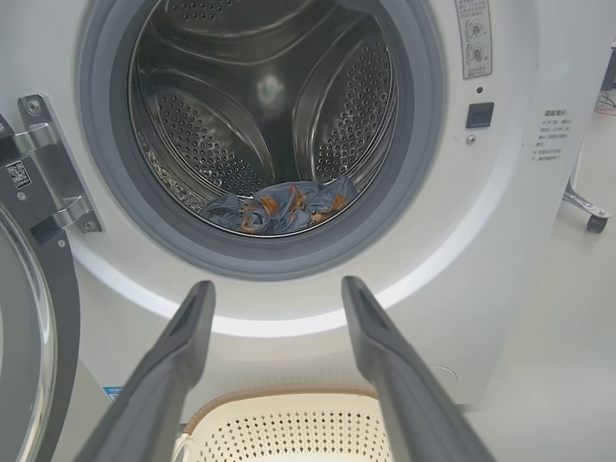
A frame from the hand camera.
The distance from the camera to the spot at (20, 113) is 0.267 m.
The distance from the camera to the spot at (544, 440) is 0.578 m.
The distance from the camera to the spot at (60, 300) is 0.272 m.
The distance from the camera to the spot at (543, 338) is 0.795 m.
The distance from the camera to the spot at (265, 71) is 0.594 m.
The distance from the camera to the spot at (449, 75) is 0.299 m.
